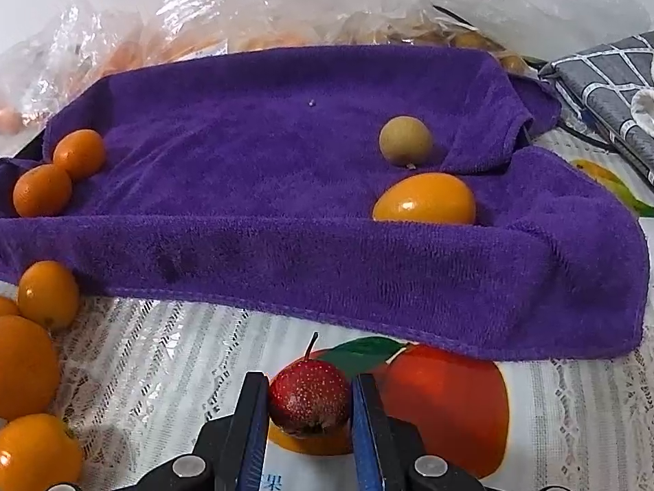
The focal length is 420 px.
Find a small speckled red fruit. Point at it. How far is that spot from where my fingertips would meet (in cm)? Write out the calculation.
Where the fingertips would meet: at (312, 395), depth ≈ 12.9 cm
Small speckled red fruit: at (310, 392), depth ≈ 11.0 cm
Forward = object depth - fingertip depth = 11.0 - 12.9 = -1.9 cm
Right of the fingertips ≈ -0.1 cm
Down from the fingertips ≈ -0.6 cm
Total distance = sqrt(forward^2 + right^2 + down^2) = sqrt((-1.9)^2 + (-0.1)^2 + (-0.6)^2) = 2.0 cm
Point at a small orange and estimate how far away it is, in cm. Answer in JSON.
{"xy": [35, 454], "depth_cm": 10.7}
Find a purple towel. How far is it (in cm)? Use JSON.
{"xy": [241, 181], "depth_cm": 22.4}
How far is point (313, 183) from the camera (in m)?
0.213
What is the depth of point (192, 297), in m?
0.172
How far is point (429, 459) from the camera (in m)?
0.079
